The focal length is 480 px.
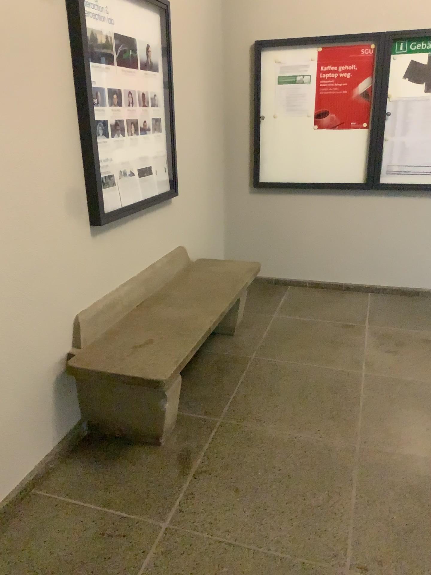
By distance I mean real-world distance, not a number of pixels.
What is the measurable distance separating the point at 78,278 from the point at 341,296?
244 centimetres

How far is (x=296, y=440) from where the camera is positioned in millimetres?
2277

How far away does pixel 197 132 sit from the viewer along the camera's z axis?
11.8 ft

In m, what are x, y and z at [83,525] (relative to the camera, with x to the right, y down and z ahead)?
(-0.50, 0.94, 1.83)

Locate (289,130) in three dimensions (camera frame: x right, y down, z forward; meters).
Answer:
(0.61, -1.23, 3.89)

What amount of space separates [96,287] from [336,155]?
2.35 meters

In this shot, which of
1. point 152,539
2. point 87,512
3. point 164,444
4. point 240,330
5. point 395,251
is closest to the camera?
point 152,539

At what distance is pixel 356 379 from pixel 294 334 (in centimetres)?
67

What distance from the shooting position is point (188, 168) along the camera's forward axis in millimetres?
3467

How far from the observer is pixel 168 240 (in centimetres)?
322

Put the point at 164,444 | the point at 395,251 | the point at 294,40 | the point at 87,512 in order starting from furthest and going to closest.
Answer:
1. the point at 395,251
2. the point at 294,40
3. the point at 164,444
4. the point at 87,512

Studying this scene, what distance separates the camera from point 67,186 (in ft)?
6.97

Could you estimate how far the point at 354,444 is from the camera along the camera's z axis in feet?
7.32

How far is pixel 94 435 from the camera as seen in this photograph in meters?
2.34

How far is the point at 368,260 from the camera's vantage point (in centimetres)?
402

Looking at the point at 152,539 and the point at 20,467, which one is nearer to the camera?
the point at 152,539

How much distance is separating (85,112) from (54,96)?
21 cm

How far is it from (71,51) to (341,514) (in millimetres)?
2196

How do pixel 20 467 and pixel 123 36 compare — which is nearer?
pixel 20 467

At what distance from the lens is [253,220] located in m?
4.23

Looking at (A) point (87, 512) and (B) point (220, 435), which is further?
(B) point (220, 435)

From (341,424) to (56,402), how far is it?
4.53 feet

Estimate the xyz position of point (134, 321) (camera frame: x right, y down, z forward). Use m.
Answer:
(-0.43, 0.21, 2.54)
